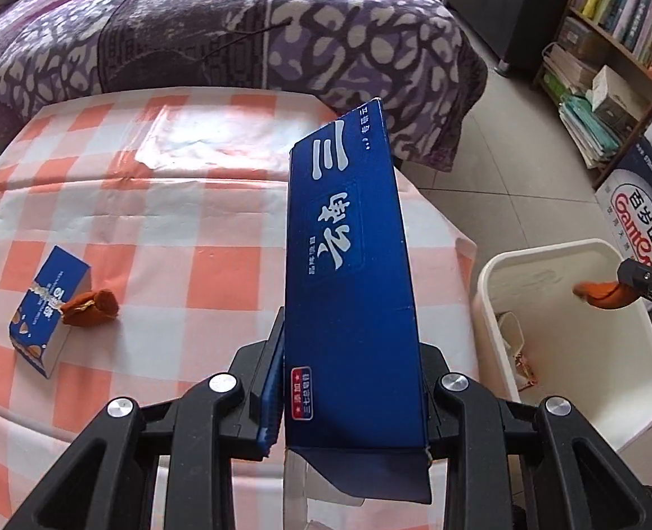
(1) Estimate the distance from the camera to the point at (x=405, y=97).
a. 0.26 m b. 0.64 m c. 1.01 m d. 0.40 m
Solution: d
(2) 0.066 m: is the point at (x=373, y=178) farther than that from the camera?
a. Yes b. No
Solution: a
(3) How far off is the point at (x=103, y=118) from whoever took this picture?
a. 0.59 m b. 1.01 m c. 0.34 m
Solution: c
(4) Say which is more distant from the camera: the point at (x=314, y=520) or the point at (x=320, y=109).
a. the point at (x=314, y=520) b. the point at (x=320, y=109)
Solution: b
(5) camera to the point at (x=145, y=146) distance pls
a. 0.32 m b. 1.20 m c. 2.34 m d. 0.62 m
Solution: a
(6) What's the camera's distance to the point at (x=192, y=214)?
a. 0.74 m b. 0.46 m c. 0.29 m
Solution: c
